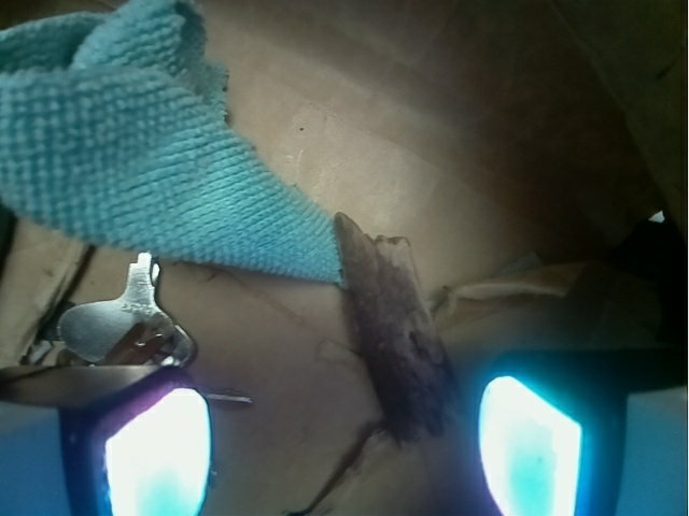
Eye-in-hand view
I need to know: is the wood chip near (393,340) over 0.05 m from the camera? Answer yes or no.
Yes.
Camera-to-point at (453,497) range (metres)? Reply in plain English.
Maybe 0.109 m.
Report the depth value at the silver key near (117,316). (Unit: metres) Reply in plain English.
Depth: 0.103 m.
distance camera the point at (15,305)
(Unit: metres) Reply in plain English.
Depth: 0.101 m.
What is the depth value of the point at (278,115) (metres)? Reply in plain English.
0.102 m.
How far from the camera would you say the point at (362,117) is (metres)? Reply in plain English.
I'd estimate 0.102 m.
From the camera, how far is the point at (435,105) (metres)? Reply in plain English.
I'd say 0.100 m.
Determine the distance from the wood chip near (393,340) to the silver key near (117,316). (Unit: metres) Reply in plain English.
I'd say 0.081 m.
